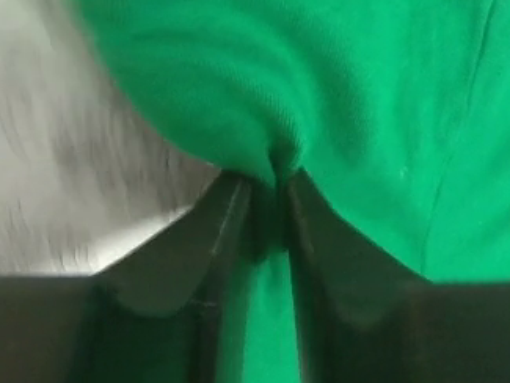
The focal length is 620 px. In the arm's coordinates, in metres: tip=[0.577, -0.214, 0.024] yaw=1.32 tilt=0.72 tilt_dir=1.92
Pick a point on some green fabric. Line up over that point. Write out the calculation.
Green fabric: pixel (476, 55)
Spot straight below the gripper: (264, 175)
Gap right in the picture ≈ 0.066 m
Gap up in the picture ≈ 0.018 m
Picture right, in the arm's axes = (cos(yaw), sin(yaw)) = (cos(1.32), sin(1.32)) = (0.248, 0.969)
Picture up, in the arm's axes = (-sin(yaw), cos(yaw)) = (-0.969, 0.248)
Move = gap right × picture right + gap up × picture up = 0.066 × (0.248, 0.969) + 0.018 × (-0.969, 0.248) = (-0.001, 0.068) m
Target = tip + move = (0.577, -0.214) + (-0.001, 0.068) = (0.576, -0.146) m
Length of the move = √((-0.001)² + 0.068²) = 0.068 m
Lined up to begin with (within 0.02 m)? 0.068 ≥ 0.02, so no
